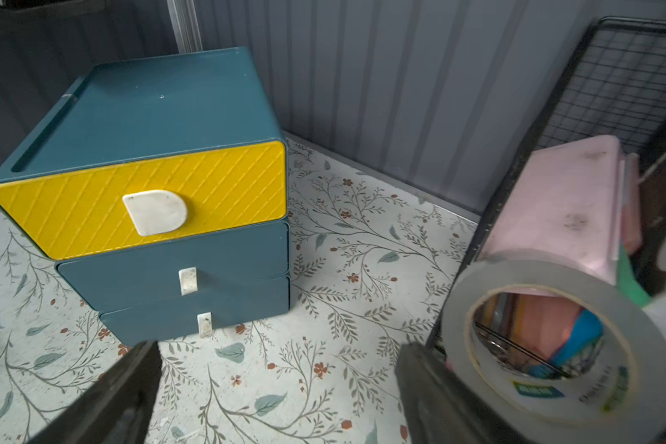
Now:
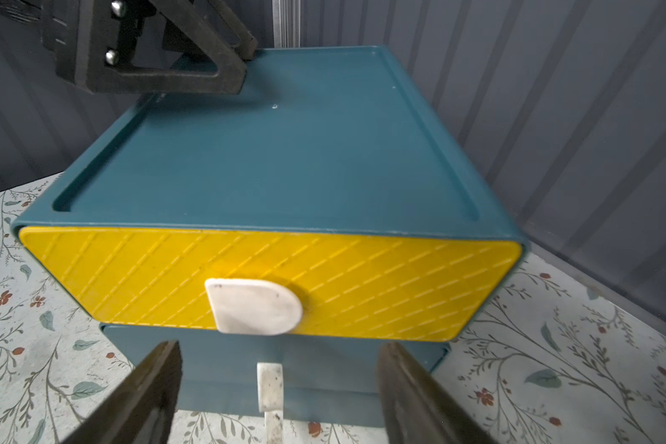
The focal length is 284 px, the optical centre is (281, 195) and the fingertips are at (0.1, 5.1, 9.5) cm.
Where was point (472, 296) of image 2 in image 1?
[277, 179]
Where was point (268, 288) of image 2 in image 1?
[161, 193]
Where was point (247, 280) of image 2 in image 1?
[148, 191]
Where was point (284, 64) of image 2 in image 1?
[173, 64]
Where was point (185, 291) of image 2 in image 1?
[113, 216]
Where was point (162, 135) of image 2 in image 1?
[84, 118]
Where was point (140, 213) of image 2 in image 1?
[74, 165]
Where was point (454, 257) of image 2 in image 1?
[256, 156]
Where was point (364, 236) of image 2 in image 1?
[205, 151]
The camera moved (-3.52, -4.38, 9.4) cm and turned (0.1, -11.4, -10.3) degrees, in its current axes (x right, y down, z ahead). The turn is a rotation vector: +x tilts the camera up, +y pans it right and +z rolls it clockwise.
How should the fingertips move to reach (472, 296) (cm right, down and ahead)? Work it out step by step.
Match in image 1: (277, 179)
Lens distortion: small
Corrected for the turn = (277, 179) rotated by (-0.1, 11.4, 10.3) degrees = (337, 184)
Parallax in x = 337 - 472 = -135 px
Pixels from centre = 337 - 281 = 56 px
Depth = (focal length * move right - pixels from centre * move ahead) / parallax = (284 * (-3.52) - 56 * 9.4) / (-135) = (-999.68 - 526.4) / (-135) = -1526.08 / (-135) = 11.3 cm
Right of the camera ~ 7.6 cm
Down from the camera ~ 3.8 cm
From the fingertips = (right, down, depth) - fingertips = (7.6, 3.8, 11.3) - (0.1, 5.1, 9.5) = (7.5, -1.3, 1.8) cm
Between the fingers? no
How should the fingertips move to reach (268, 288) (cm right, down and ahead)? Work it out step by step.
Match in image 1: (161, 193)
Lens distortion: small
Corrected for the turn = (161, 193) rotated by (-0.1, 11.4, 10.3) degrees = (225, 178)
Parallax in y = 178 - 288 = -110 px
Pixels from centre = 178 - 195 = -17 px
Depth = (focal length * move down - pixels from centre * move ahead) / parallax = (284 * (-4.38) - (-17) * 9.4) / (-110) = (-1243.92 - (-159.8)) / (-110) = -1084.12 / (-110) = 9.9 cm
Right of the camera ~ -0.5 cm
Down from the camera ~ 3.0 cm
From the fingertips = (right, down, depth) - fingertips = (-0.5, 3.0, 9.9) - (0.1, 5.1, 9.5) = (-0.6, -2.1, 0.4) cm
Between the fingers? maybe
